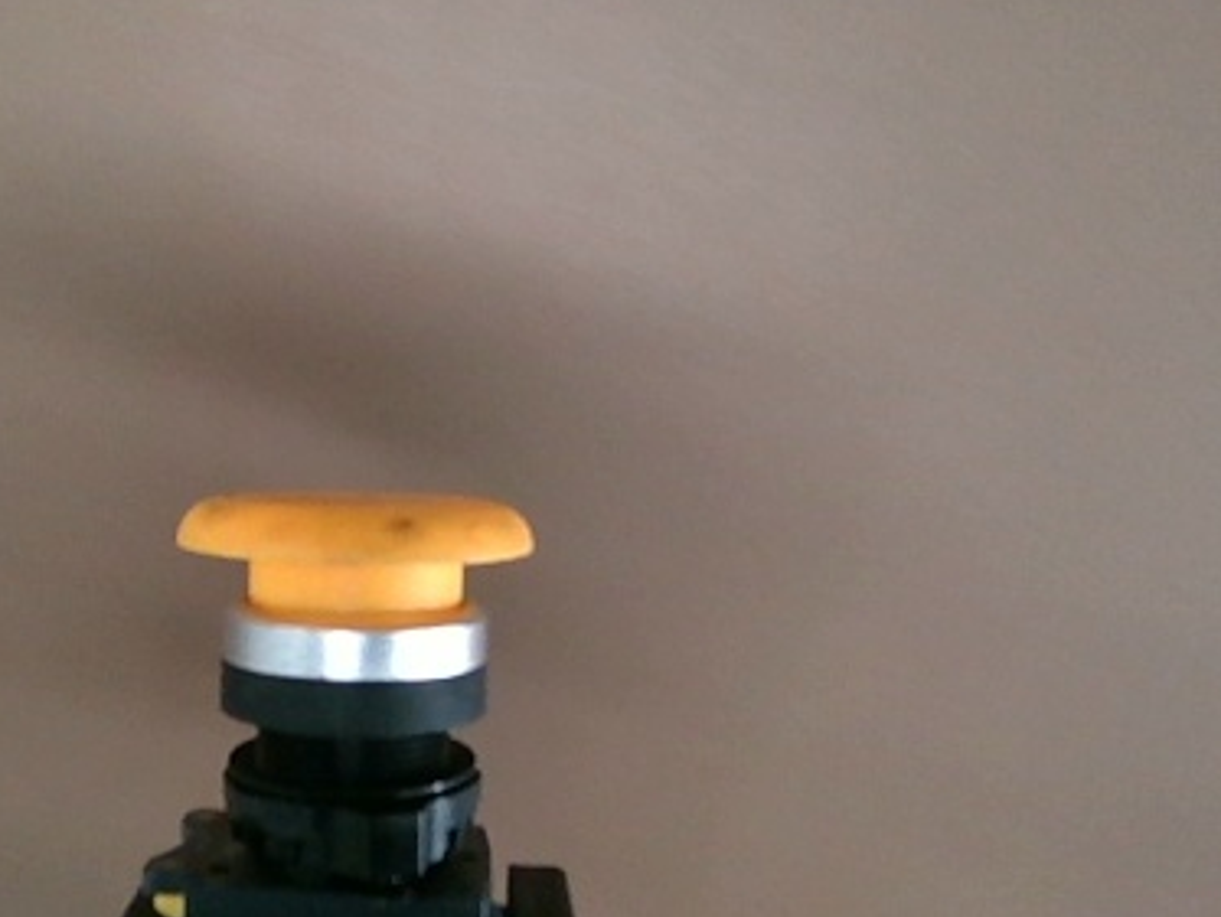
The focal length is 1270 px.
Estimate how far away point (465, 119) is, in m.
0.312
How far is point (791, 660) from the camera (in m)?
0.348
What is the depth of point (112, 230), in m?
0.317
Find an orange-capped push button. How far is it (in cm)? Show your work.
Location: (341, 559)
Opposite edges: (354, 494), (354, 624)
Apparent span = 624 - 494 = 130 px
Physical span: about 1.4 cm
Depth = focal length * physical span / apparent span = 1270 * 1.4 / 130 = 13.7 cm
